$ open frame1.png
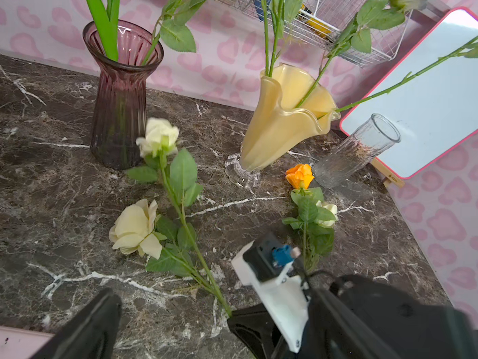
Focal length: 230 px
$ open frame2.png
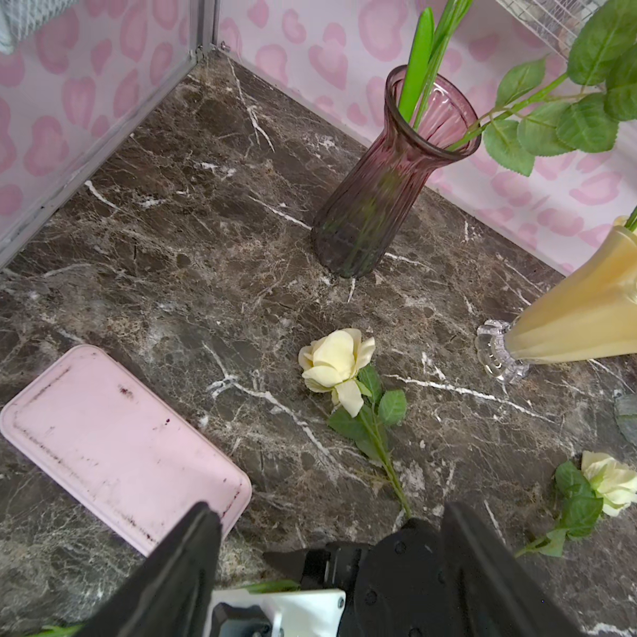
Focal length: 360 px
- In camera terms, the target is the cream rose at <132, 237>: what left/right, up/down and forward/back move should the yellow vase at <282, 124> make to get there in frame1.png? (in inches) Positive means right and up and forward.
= (-9.0, -6.2, -1.3)
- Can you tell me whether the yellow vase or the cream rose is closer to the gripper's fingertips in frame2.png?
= cream rose
